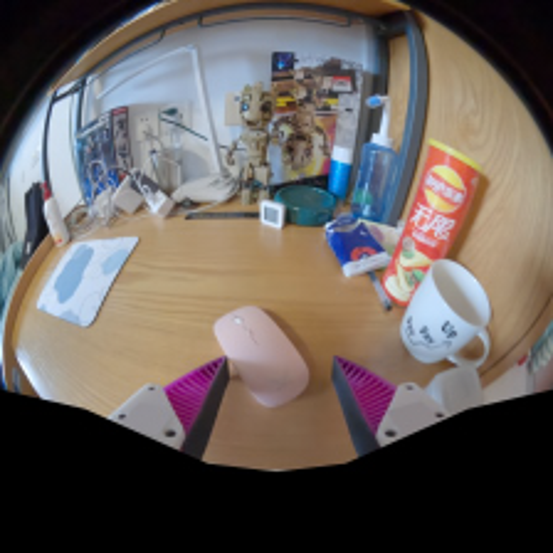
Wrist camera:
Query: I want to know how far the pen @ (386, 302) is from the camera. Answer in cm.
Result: 25.9 centimetres from the camera.
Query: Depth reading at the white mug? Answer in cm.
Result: Close to 14.5 centimetres.
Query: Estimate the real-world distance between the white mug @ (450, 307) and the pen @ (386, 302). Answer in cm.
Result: That's roughly 11.5 centimetres.
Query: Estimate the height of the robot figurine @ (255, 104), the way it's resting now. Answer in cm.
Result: It stands 23.9 centimetres high.
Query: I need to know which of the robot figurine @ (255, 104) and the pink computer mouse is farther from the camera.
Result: The robot figurine is further.
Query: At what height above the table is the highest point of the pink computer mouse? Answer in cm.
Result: Its top is 1.6 centimetres up.
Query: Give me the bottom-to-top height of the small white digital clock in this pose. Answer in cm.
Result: It stands 4.1 centimetres high.
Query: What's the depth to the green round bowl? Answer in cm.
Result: It's 38.8 centimetres away.
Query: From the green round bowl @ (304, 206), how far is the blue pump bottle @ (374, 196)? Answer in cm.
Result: The distance is about 13.5 centimetres.
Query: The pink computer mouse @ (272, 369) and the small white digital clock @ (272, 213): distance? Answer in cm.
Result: ~26.5 centimetres
